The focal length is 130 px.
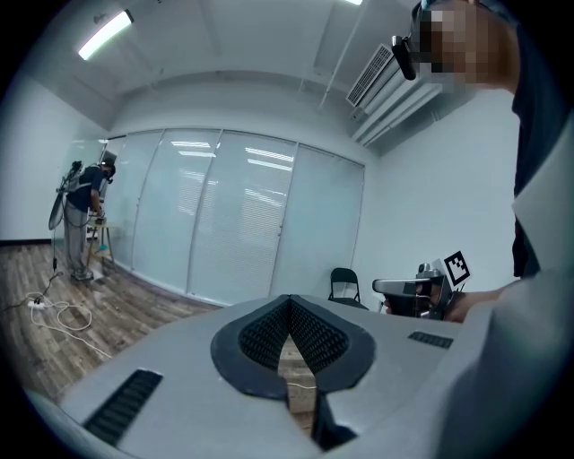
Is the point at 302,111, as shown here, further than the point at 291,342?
Yes

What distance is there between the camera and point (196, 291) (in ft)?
5.039

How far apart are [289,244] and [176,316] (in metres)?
1.586

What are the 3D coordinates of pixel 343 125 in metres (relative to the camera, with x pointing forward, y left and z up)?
(1.895, -0.960, 1.792)

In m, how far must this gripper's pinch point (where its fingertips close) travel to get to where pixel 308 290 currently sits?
1.837

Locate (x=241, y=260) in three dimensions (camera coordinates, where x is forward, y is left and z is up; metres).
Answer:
(1.638, 0.586, -0.399)

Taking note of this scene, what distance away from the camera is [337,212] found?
6.044 ft

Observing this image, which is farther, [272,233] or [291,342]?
[272,233]

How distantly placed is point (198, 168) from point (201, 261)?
1257 mm

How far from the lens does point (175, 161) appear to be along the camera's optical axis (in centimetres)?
152.2

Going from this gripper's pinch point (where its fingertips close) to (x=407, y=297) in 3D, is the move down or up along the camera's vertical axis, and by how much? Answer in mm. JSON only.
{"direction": "down", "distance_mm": 65}

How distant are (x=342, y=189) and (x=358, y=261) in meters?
1.084

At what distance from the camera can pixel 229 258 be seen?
1.617 m

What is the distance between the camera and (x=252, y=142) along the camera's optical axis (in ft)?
5.563

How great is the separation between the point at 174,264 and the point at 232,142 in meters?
1.890

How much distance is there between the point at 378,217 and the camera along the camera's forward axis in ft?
5.999

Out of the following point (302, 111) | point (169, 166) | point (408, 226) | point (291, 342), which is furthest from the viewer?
point (302, 111)

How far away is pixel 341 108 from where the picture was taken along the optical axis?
1.892 metres

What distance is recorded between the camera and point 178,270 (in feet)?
4.954

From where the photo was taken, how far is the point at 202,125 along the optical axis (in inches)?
61.31

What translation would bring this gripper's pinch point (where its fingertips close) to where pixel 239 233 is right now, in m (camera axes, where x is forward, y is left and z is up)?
(1.533, 0.624, -0.004)

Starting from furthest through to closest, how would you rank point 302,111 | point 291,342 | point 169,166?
point 302,111, point 169,166, point 291,342

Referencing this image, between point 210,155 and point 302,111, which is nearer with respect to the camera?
point 210,155

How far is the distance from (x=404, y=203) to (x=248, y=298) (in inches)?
93.05

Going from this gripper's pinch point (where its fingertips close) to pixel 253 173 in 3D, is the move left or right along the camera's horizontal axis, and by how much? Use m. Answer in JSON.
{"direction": "left", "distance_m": 0.467}

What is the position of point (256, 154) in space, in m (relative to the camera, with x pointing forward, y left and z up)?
(1.700, 0.428, 1.024)

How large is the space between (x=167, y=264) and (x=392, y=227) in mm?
3095
